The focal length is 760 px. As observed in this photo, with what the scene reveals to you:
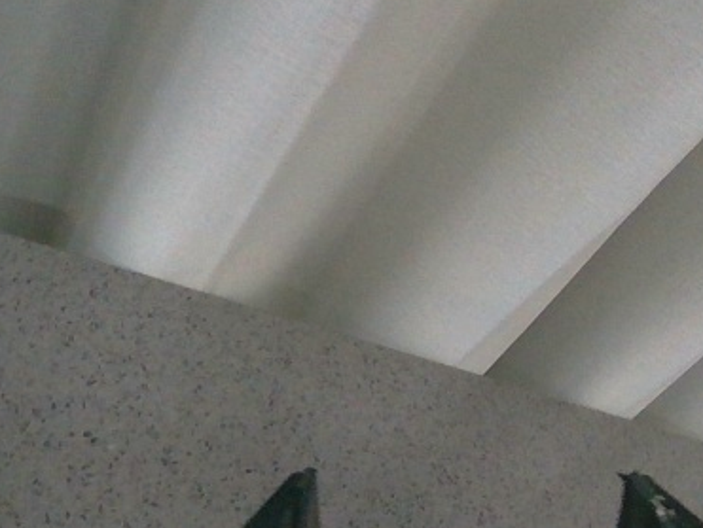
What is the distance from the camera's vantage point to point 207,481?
0.282 meters

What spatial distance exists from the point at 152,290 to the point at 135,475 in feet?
0.341

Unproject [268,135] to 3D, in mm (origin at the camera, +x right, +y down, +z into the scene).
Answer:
(-33, -52, 316)

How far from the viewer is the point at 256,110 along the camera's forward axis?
1.016 feet

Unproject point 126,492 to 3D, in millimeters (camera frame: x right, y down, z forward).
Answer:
(-79, 80, 261)

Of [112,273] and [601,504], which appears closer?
[112,273]

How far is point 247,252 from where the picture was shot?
1.199ft

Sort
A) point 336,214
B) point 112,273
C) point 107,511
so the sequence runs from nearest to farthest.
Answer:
point 107,511
point 112,273
point 336,214

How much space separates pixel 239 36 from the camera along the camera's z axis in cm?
29.9

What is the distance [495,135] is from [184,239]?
0.157 meters

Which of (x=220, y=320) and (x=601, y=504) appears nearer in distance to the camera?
(x=220, y=320)

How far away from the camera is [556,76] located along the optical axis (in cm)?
35.4

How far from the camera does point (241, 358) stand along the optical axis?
34.6 centimetres

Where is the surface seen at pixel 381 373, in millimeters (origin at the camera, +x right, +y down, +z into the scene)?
(16, 58, 394)

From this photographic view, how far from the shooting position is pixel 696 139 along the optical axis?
34.4 centimetres

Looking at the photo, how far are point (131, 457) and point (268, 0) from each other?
0.174 meters

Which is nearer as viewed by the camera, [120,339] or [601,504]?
[120,339]

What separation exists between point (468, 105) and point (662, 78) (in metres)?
0.090

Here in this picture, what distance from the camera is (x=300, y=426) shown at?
33.3 centimetres

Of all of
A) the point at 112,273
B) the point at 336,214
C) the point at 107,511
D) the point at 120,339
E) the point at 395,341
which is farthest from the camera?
the point at 395,341

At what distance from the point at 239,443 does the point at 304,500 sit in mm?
225

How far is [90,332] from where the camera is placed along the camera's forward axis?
1.017 ft

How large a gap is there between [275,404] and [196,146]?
116 millimetres
